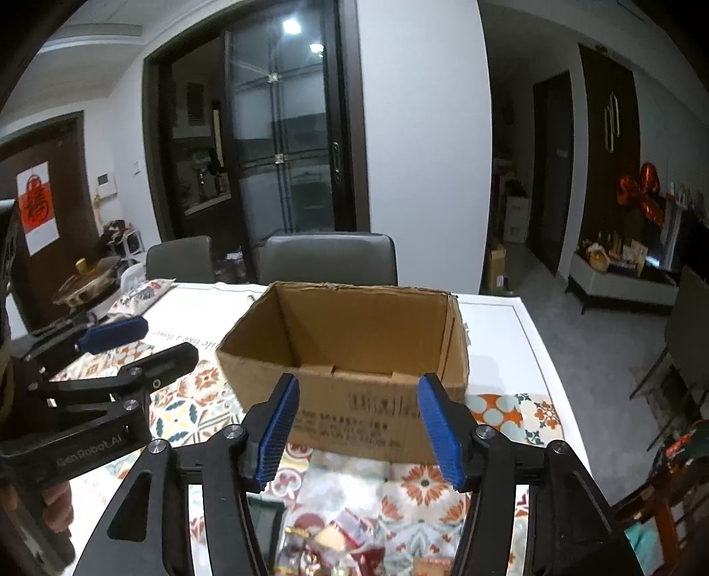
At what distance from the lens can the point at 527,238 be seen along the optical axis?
9.416 feet

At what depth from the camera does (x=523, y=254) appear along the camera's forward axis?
2.681 metres

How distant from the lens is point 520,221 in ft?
9.322

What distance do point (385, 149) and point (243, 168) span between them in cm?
85.3

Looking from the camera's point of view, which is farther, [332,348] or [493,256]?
[493,256]

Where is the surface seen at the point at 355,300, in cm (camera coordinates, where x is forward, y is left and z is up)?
(33.4, 0.4, 0.6)

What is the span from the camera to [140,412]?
82mm

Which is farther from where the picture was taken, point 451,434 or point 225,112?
point 225,112

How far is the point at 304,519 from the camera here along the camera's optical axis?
219 millimetres

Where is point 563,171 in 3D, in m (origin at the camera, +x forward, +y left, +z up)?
(1.837, -1.966, 1.288)

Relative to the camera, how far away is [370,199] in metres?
1.255

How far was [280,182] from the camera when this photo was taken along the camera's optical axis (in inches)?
54.73

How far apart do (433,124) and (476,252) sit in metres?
0.668

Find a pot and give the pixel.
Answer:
(87, 284)

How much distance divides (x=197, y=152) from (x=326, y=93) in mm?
2092

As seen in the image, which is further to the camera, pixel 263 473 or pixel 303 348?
pixel 303 348

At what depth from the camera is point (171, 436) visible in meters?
0.299

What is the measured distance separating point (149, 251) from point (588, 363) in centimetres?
234.7
